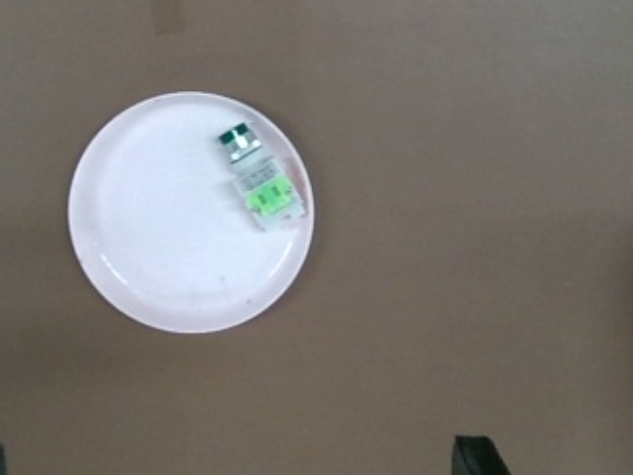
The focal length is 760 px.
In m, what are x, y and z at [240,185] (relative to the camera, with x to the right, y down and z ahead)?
(-0.057, -0.039, 0.557)

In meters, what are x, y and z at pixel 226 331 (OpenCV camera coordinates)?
(-0.072, 0.074, 0.608)

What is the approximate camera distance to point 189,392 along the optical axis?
0.61 metres

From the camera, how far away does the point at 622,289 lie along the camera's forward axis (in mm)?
626

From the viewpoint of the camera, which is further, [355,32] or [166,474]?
[166,474]

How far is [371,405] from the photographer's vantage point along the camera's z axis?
2.063 feet

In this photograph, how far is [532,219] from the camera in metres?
0.61

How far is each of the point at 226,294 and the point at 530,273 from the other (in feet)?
0.80

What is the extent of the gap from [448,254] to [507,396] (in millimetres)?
129

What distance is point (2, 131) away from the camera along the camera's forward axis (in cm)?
56.5

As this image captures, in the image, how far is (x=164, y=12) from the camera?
1.827 ft

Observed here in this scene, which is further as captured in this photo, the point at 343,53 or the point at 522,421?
the point at 522,421

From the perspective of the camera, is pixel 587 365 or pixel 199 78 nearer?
pixel 199 78

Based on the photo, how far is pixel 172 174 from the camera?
0.58m

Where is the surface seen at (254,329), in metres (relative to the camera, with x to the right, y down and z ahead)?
(-0.050, 0.073, 0.609)

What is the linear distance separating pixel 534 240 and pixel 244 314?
0.781ft

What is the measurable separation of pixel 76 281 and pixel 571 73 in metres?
0.42

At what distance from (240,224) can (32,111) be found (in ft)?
0.60

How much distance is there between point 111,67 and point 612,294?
437mm

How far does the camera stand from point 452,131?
0.59m

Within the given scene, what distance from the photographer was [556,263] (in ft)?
2.03
